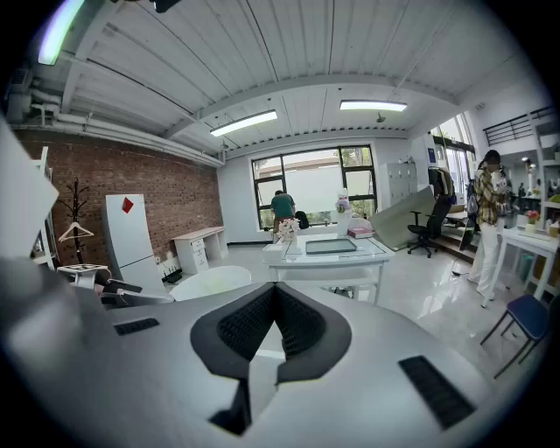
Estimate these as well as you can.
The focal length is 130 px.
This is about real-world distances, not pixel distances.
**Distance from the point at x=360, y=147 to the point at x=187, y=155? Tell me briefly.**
Somewhere around 4.61 m.

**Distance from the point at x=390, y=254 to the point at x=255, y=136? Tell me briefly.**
Somewhere around 3.65 m.

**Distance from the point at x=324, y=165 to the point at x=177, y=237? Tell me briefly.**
Somewhere around 4.11 m.

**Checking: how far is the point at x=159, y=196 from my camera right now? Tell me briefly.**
Maybe 2.09 m.

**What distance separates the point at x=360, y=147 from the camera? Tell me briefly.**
Its depth is about 3.19 m.

